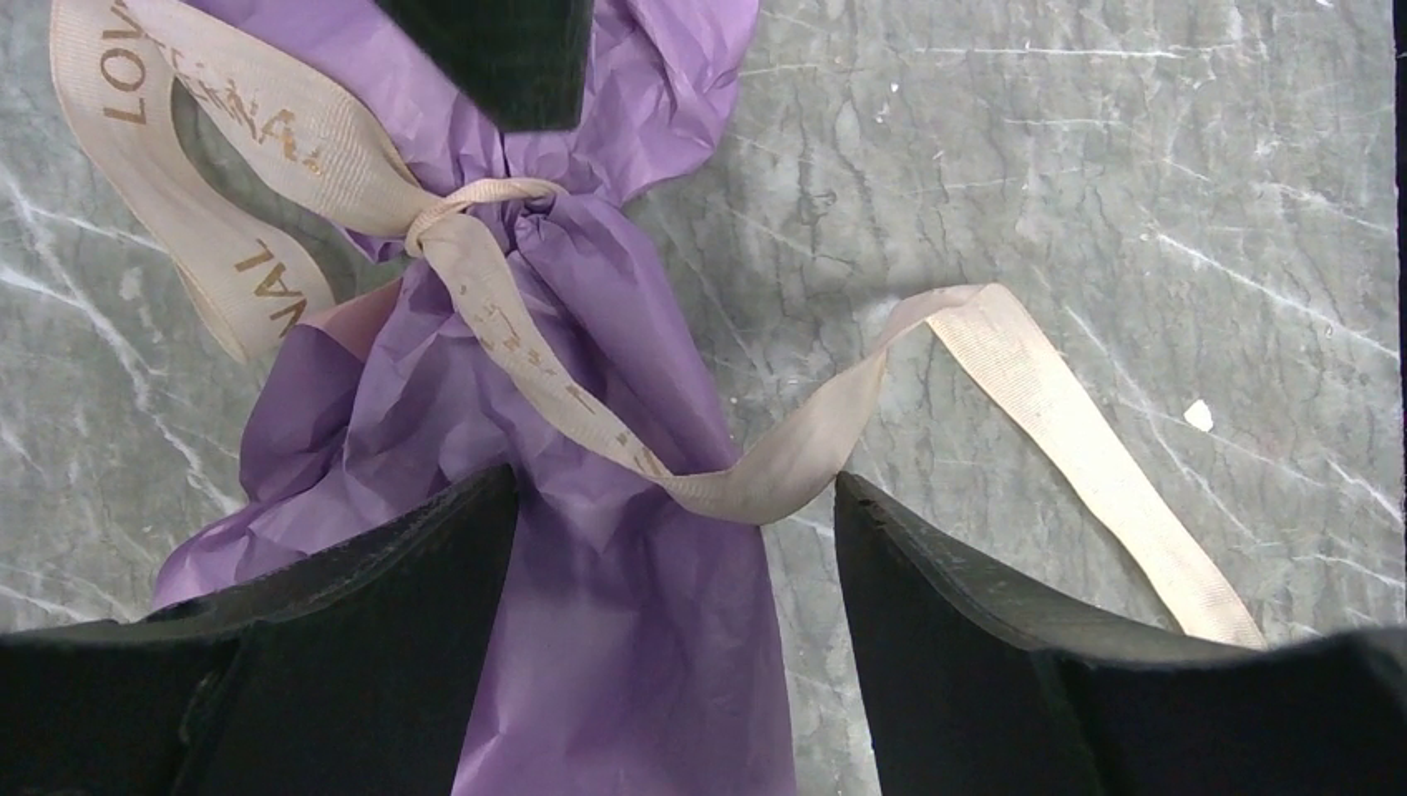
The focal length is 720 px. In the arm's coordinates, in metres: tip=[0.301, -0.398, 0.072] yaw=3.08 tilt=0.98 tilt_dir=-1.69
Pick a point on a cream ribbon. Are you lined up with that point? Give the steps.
Cream ribbon: at (581, 415)
Going straight down, the gripper lands at: (672, 486)
Gap right in the image ≈ -0.017 m
Gap up in the image ≈ 0.012 m
Image right, in the arm's axes = (cos(yaw), sin(yaw)) = (cos(3.08), sin(3.08)) = (-0.998, 0.062)
Image up, in the arm's axes = (-sin(yaw), cos(yaw)) = (-0.062, -0.998)
Move = gap right · image right + gap up · image up = -0.017 · (-0.998, 0.062) + 0.012 · (-0.062, -0.998) = (0.016, -0.013) m
New position = tip + move = (0.301, -0.398) + (0.016, -0.013) = (0.317, -0.411) m
Distance to move = √(0.016² + (-0.013)²) = 0.021 m
Lined up (within 0.02 m)? 0.021 ≥ 0.02, so no
